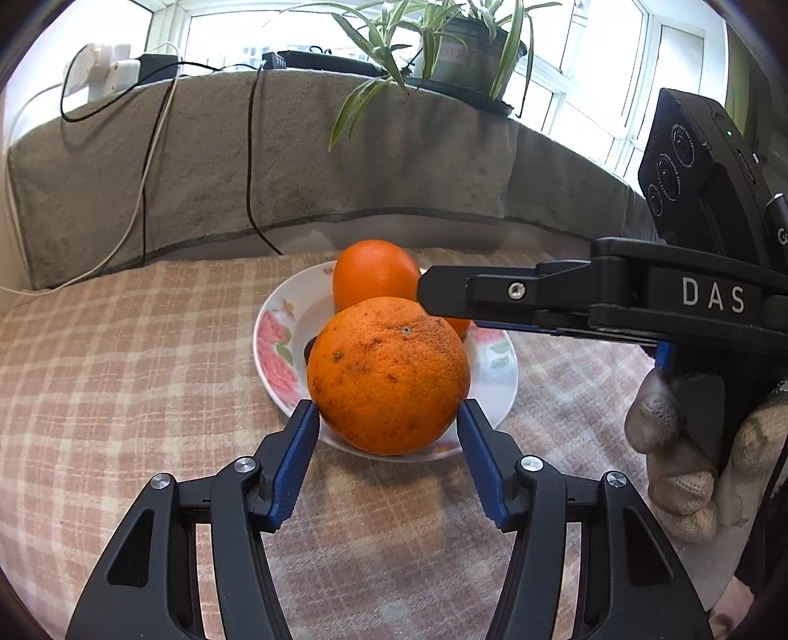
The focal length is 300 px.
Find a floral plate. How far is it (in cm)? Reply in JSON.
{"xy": [276, 345], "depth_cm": 18.0}
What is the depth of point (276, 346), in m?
0.179
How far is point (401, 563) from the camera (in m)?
0.118
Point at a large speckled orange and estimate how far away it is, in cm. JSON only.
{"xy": [389, 374], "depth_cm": 10.6}
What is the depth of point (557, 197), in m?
0.401
